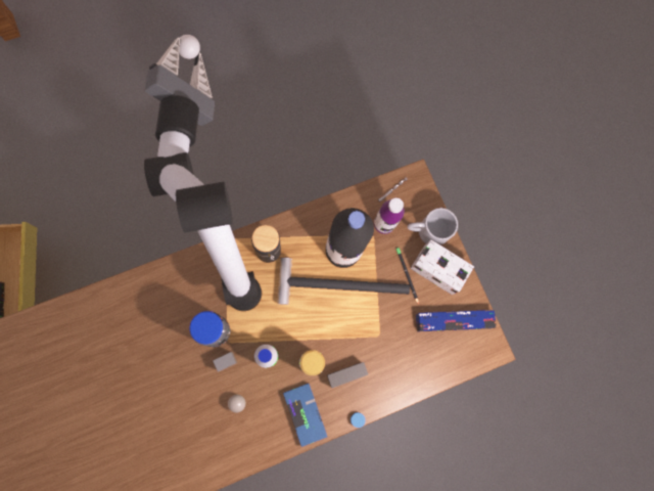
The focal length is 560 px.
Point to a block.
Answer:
[225, 361]

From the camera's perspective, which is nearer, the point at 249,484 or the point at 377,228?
the point at 377,228

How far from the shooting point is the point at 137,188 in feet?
7.213

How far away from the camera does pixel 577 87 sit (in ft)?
7.860

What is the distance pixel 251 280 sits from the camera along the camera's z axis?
122.2 centimetres

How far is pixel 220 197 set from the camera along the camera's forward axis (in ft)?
2.630

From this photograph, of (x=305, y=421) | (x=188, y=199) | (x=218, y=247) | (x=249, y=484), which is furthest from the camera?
(x=249, y=484)

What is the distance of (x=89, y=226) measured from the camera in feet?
7.079

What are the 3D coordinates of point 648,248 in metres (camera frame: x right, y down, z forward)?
(1.291, 0.010, 2.268)

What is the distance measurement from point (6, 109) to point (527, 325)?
87.01 inches

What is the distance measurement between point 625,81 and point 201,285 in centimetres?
206.4

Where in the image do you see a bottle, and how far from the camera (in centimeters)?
(266, 356), 122.1 centimeters

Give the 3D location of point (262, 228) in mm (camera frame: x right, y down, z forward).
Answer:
(-142, -37, 1239)

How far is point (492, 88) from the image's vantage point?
237.2 cm

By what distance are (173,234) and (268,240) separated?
104.4cm

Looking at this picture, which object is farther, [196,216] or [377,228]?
[377,228]

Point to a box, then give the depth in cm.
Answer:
(441, 267), 132.1 cm

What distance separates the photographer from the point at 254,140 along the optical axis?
226.6 cm

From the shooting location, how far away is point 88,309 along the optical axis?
1323 mm

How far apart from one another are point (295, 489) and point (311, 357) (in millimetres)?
1029
